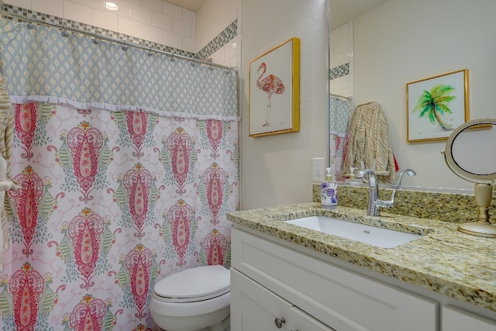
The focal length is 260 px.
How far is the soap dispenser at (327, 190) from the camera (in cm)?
117.3
